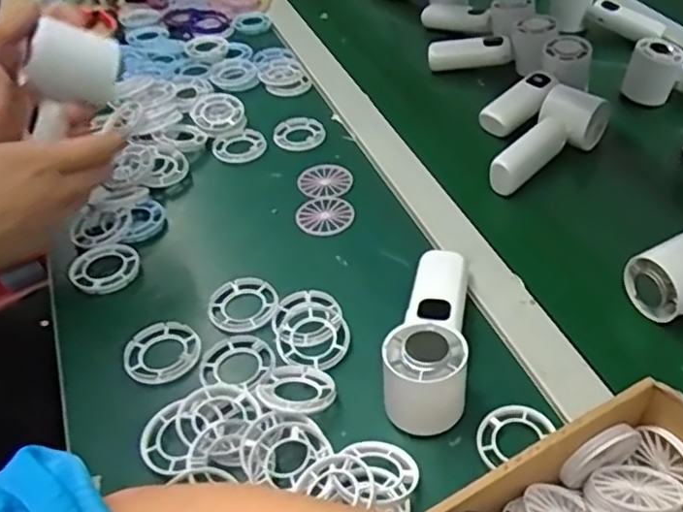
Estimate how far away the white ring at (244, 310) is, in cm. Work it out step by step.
Opposite edges: (207, 304), (278, 304)
Actual size ≈ 5.5 cm
Apparent size = 278 - 207 = 71 px
Focal length ≈ 660 px
Distance from the camera = focal length × actual size / apparent size = 660 × 5.5 / 71 = 51.1 cm
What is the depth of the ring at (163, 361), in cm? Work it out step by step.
Opposite edges: (123, 352), (201, 352)
Actual size ≈ 5.7 cm
Apparent size = 201 - 123 = 78 px
Distance from the camera = focal length × actual size / apparent size = 660 × 5.7 / 78 = 48.2 cm
